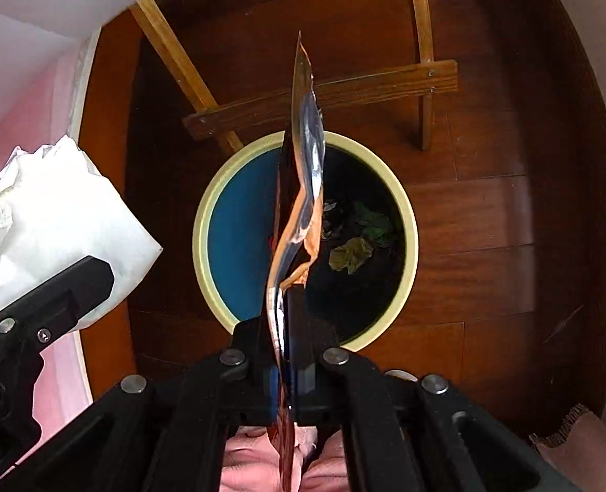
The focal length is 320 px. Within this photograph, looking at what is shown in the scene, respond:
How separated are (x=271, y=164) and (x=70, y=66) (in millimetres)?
378

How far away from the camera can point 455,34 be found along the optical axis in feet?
1.627

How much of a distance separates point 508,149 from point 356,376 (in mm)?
586

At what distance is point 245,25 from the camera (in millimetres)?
630

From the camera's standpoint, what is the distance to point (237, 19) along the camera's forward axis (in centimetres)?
63.5

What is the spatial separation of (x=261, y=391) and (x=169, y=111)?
0.786 metres

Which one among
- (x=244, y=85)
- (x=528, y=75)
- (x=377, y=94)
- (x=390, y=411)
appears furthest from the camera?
(x=244, y=85)

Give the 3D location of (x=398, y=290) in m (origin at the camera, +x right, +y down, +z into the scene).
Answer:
(0.098, 0.047, 0.315)

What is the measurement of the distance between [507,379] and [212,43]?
3.289 feet

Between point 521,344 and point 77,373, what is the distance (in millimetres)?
776

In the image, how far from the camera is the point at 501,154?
0.488 meters

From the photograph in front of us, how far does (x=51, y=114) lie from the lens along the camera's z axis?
33.1 cm

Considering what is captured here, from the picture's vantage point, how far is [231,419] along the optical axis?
69mm

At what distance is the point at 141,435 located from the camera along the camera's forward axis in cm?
5.4

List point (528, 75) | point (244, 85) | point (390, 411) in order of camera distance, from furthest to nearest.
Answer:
point (244, 85) > point (528, 75) > point (390, 411)

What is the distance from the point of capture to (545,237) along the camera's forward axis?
469 mm

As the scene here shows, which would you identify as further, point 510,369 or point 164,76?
point 164,76

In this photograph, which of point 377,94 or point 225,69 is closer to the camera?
point 377,94

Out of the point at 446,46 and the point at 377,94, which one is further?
the point at 446,46

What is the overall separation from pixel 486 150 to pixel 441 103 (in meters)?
0.122

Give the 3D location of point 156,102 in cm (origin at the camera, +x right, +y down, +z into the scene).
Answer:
(-37.8, -36.2, 70.0)

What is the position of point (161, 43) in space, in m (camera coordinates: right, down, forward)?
(-0.186, -0.263, 0.329)

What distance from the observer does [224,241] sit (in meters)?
0.394
